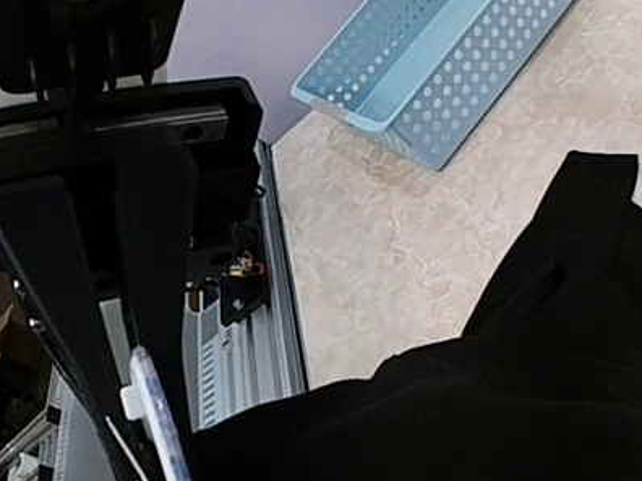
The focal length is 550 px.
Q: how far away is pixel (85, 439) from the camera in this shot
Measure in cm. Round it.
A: 70
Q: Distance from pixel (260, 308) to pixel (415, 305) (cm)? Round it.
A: 20
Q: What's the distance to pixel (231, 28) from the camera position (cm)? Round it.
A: 68
